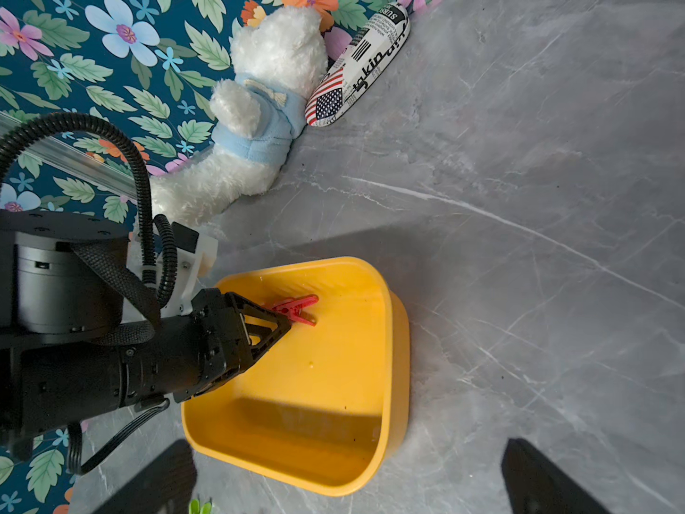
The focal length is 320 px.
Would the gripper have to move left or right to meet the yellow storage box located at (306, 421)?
Left
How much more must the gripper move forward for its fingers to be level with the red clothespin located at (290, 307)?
Approx. 23.8 cm
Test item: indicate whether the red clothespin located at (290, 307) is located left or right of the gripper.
Left
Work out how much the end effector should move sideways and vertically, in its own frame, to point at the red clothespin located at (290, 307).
Left by 5.7 cm / down by 9.9 cm
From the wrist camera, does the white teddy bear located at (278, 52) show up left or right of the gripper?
Left
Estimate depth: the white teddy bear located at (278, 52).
Approx. 36.4 cm
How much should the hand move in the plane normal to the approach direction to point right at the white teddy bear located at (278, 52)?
Left by 7.5 cm / up by 14.0 cm
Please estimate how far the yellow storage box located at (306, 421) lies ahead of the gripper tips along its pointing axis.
Approx. 15.9 cm
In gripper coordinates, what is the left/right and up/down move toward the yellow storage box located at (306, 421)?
Left by 3.5 cm / down by 17.4 cm
